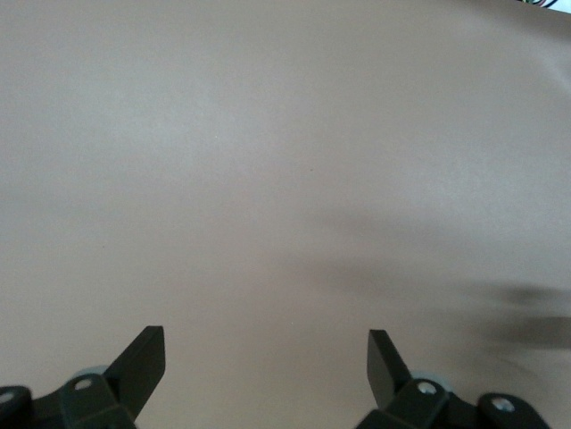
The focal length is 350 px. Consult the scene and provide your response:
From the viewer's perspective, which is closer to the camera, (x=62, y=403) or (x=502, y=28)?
(x=62, y=403)

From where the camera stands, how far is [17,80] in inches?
21.94

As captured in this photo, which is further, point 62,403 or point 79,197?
point 79,197

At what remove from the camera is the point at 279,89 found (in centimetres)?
56.4

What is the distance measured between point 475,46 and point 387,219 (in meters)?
0.315

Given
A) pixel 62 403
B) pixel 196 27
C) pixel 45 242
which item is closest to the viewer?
pixel 62 403

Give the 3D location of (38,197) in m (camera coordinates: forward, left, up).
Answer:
(0.581, 0.423, 0.036)

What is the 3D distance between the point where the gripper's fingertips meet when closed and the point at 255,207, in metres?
0.433

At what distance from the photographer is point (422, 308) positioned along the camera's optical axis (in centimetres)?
61.3

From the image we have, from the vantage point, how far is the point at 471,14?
0.553m

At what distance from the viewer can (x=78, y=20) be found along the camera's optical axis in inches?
21.55

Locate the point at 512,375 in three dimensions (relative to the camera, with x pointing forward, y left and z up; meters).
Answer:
(0.630, -0.412, -0.289)

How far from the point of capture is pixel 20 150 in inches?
22.49

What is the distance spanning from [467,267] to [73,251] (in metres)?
0.686

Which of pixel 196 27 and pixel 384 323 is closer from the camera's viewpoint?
pixel 196 27

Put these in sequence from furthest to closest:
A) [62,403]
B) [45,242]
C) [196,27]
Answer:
1. [45,242]
2. [196,27]
3. [62,403]

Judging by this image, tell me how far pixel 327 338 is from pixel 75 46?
64.6 cm

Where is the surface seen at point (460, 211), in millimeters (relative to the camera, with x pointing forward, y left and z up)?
(592, -297, 12)

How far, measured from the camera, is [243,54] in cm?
55.7

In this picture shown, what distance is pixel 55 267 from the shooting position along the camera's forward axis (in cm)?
59.6

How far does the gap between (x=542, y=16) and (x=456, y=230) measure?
36.7 centimetres

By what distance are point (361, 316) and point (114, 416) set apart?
571mm

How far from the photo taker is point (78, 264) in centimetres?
59.6

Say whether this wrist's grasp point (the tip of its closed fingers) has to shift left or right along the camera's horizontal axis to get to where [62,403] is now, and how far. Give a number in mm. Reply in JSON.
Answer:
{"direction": "left", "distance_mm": 53}

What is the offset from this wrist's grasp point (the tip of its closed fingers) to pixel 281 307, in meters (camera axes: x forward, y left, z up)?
(0.445, 0.002, -0.095)

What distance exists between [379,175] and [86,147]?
492 mm

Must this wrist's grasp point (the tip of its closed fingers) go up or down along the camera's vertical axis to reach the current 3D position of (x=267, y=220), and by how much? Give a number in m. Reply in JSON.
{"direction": "up", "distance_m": 0.059}
